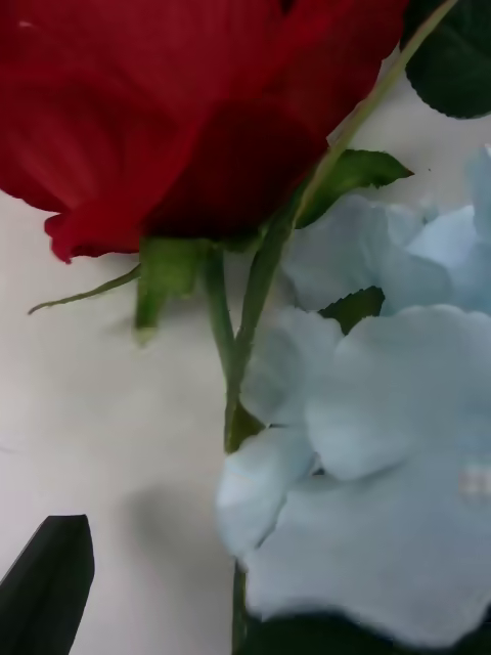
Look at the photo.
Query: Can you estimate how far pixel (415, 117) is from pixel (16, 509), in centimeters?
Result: 18.2 centimeters
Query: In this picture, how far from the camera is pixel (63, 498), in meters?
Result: 0.127 meters
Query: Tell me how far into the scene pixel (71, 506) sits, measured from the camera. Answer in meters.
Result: 0.128 meters
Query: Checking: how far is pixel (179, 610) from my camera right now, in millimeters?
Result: 132 millimeters
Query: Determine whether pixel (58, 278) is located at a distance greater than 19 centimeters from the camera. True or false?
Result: False
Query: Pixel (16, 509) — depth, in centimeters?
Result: 12.7 centimeters
